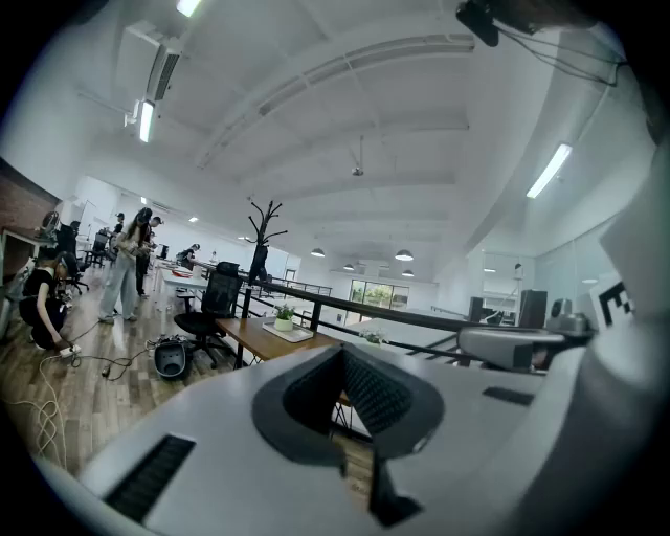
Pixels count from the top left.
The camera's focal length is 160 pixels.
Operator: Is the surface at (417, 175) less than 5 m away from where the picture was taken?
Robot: yes
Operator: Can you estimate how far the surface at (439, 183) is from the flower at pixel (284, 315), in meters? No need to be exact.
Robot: Close to 3.7 m.
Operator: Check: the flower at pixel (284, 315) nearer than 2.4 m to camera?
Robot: yes
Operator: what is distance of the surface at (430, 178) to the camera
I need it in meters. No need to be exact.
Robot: Depth: 2.8 m.
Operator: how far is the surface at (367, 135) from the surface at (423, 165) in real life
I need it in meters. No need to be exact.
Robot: The distance is about 1.2 m.
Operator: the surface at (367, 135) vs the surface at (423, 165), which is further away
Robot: The surface at (423, 165) is the farther one.
